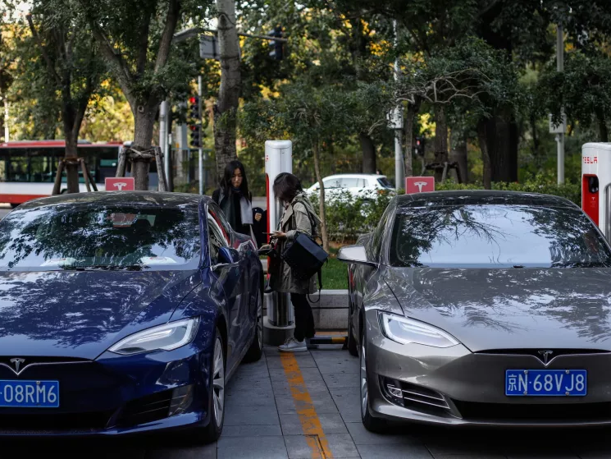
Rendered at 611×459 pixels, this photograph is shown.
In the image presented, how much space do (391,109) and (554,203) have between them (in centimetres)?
731

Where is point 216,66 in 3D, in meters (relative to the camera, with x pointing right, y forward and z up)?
(-3.08, 32.25, 5.64)

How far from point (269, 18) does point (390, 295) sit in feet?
72.5

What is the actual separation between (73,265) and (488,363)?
8.63ft

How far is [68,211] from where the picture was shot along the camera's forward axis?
643 centimetres

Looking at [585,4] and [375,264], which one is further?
[585,4]

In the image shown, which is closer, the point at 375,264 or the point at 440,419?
the point at 440,419

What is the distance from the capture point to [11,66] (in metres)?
36.8

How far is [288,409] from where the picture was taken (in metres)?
6.23

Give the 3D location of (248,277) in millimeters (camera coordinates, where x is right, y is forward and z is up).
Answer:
(-443, 7276, -373)

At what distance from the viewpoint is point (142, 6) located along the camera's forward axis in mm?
14829

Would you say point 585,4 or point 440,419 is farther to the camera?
point 585,4

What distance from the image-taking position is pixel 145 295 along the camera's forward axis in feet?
17.2

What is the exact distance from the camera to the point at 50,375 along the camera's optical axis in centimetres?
459

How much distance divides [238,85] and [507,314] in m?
11.0

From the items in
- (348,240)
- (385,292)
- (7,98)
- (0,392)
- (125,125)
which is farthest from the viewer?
(125,125)

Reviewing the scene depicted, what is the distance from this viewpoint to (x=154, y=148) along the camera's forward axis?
1479 centimetres

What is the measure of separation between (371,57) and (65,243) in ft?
42.8

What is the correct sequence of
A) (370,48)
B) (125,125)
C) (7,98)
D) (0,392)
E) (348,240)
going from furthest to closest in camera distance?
(125,125) > (7,98) > (370,48) > (348,240) > (0,392)

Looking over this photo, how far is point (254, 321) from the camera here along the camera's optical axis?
24.7 feet

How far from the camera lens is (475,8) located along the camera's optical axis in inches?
655

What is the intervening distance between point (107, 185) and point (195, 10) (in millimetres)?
3559

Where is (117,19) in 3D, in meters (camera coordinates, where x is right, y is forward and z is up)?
(-2.99, 14.74, 3.34)
